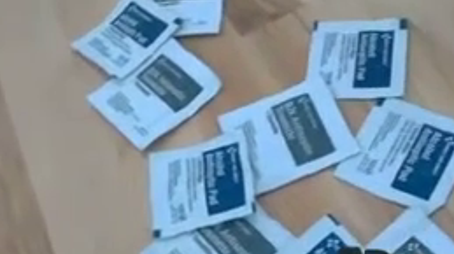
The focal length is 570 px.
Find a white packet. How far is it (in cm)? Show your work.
Pixel: (295, 128)
Edge pixels: (250, 151), (340, 113)
Apparent size = √((340 - 250)² + (151 - 113)²) = 98 px
True size ≈ 4.8 cm
Distance from the camera = focal length × true size / apparent size = 570 × 4.8 / 98 = 27.9 cm
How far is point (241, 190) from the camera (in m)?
0.264
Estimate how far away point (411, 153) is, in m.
0.264
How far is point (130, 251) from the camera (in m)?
0.260
